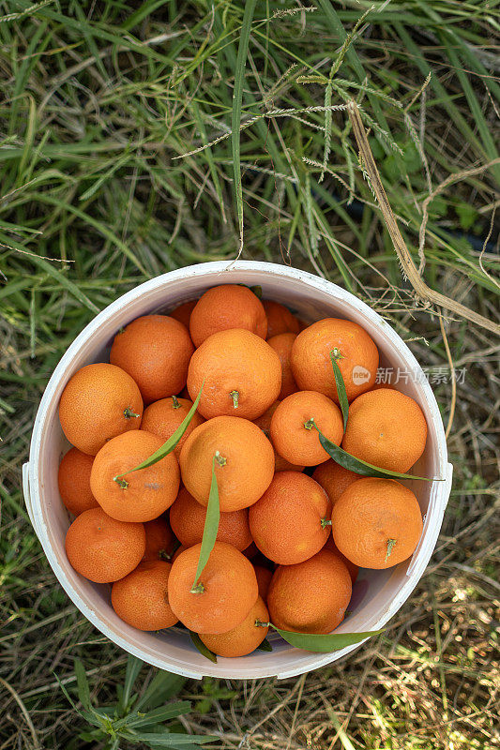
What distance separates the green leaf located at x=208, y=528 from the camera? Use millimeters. 455 mm
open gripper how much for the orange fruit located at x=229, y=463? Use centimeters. 6.1 cm
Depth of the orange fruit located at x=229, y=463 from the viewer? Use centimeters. 48.2 cm
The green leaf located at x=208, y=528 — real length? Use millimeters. 82 mm
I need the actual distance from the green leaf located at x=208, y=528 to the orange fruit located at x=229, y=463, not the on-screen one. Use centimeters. 4.6 cm
